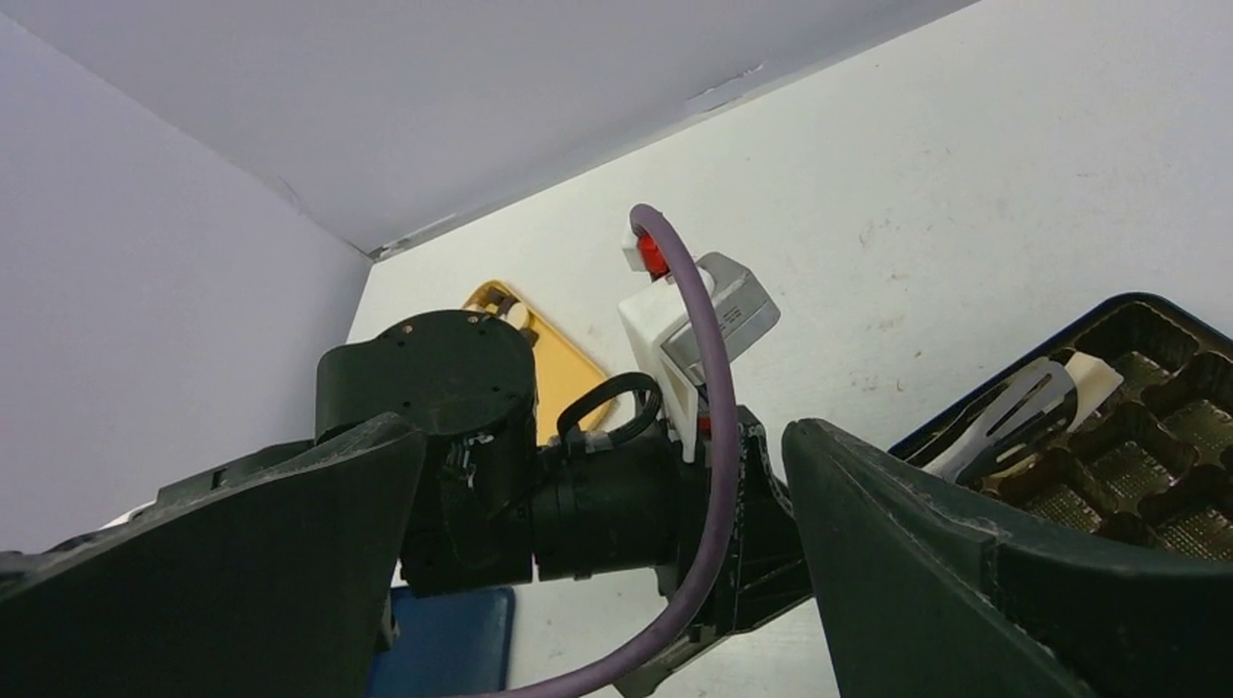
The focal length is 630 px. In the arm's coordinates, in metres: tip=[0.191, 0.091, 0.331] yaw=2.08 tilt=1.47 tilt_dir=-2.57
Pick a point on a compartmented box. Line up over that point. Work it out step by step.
Compartmented box: pixel (1127, 480)
Going straight down, the gripper lands at: (909, 628)
Offset right in the picture: about 0.136 m
Offset up in the picture: about 0.065 m
Picture right, in the arm's axes = (cos(yaw), sin(yaw)) = (cos(2.08), sin(2.08)) = (-0.487, 0.873)
Picture up, in the arm's axes = (-sin(yaw), cos(yaw)) = (-0.873, -0.487)
Move = offset right * picture right + offset up * picture up = 0.136 * (-0.487, 0.873) + 0.065 * (-0.873, -0.487) = (-0.123, 0.087) m
Target = tip + move = (0.191, 0.091) + (-0.123, 0.087) = (0.068, 0.178) m
Length of the move = sqrt((-0.123)^2 + 0.087^2) = 0.151 m
Lined up before the move (within 0.02 m)? 0.151 >= 0.02, so no
